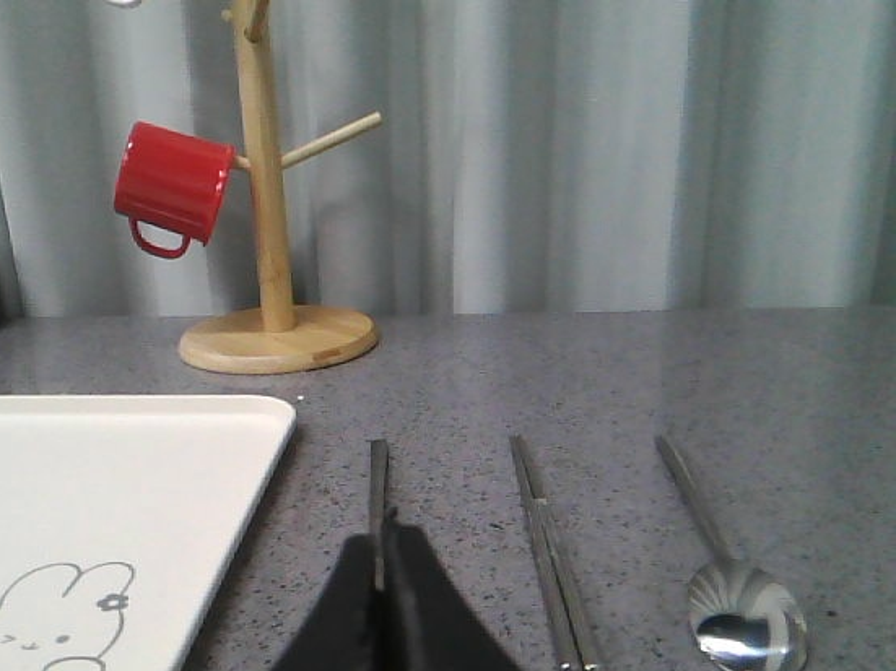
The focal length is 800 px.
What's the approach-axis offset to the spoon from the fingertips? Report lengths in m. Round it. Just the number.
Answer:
0.13
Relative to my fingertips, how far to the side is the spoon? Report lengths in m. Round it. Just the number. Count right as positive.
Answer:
+0.13
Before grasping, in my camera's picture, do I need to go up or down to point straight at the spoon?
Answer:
down
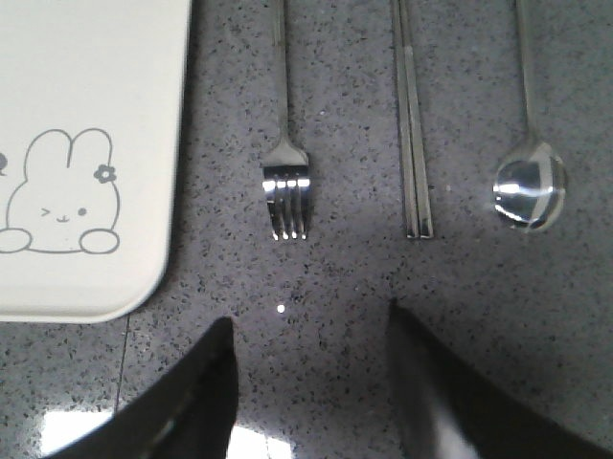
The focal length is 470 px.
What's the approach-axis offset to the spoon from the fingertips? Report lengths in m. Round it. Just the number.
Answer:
0.15
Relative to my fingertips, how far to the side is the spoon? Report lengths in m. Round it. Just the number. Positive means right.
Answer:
+0.12
